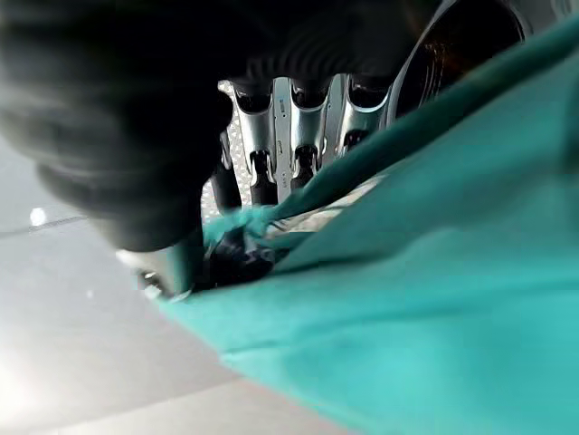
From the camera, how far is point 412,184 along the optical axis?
0.085 meters

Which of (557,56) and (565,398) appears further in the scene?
(557,56)

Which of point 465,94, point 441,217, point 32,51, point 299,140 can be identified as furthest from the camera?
point 299,140

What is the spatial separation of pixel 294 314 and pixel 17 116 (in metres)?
0.087

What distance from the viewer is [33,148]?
0.067 meters

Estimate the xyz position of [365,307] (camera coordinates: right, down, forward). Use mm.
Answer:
(26, 22, 83)

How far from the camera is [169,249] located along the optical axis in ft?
0.328

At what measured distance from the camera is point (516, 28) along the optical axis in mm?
460

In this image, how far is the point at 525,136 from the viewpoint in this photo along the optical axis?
72mm

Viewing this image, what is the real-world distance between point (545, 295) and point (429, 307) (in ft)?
0.077

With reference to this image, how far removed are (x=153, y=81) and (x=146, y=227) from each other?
44 millimetres

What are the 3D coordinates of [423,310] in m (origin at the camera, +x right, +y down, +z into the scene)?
(0.039, 0.021, 0.077)

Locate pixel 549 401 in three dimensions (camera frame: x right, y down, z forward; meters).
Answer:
(0.062, 0.039, 0.064)

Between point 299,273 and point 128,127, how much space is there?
0.205ft

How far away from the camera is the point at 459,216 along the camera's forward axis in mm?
75

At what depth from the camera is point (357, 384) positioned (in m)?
0.093

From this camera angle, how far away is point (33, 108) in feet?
0.197

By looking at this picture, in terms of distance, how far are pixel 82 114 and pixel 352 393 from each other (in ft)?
0.355

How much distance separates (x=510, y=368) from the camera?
69mm

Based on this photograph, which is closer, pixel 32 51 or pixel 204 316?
pixel 32 51

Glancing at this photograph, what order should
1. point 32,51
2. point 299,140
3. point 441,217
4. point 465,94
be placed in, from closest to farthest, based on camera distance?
point 32,51 < point 441,217 < point 465,94 < point 299,140

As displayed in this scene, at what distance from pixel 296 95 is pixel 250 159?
3.6 cm

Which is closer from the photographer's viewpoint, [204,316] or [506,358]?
[506,358]
